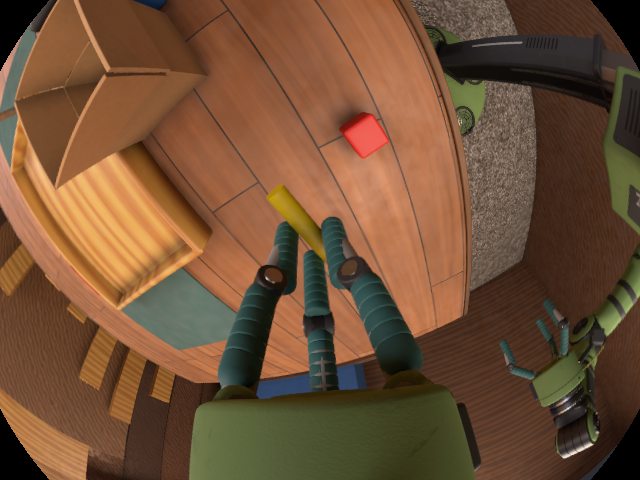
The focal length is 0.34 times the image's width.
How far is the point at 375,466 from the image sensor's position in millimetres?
20

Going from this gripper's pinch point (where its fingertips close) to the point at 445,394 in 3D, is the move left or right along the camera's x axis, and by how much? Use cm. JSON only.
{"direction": "right", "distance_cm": 3.4}

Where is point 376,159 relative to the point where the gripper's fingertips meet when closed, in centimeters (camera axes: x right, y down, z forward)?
(8.0, -11.2, 14.0)

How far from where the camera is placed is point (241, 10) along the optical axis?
0.452 feet

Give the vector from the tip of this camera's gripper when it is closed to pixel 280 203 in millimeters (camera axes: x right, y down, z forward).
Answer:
(-16, -24, -19)

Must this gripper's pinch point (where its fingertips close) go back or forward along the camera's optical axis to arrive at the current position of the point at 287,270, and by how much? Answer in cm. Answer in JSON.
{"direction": "back", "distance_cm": 3.4}

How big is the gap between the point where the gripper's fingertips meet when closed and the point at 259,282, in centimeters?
5.2

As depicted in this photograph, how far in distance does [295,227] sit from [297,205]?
0.042 ft

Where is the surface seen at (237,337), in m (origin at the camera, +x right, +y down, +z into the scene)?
(-0.027, 0.031, 0.062)

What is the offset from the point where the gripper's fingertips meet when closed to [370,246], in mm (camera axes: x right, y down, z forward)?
(90, 6, 229)

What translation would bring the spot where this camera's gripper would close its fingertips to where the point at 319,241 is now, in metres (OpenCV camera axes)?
(0.005, -0.004, -0.002)

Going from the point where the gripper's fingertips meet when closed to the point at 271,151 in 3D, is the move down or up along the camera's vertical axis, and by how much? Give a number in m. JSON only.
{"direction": "up", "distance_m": 0.117}

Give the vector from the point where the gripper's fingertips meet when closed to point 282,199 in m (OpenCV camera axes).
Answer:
(-0.014, -0.026, -0.020)

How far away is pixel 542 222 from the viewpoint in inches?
46.29

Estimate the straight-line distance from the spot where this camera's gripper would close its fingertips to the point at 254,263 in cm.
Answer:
26.0

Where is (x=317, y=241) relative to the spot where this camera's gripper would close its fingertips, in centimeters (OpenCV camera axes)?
(0.3, -0.4, -0.2)

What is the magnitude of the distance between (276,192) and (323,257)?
51 mm

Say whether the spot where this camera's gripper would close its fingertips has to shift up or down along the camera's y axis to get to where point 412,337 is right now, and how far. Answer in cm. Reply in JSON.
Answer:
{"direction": "down", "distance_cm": 2.5}

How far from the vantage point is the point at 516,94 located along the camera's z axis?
73.9 centimetres
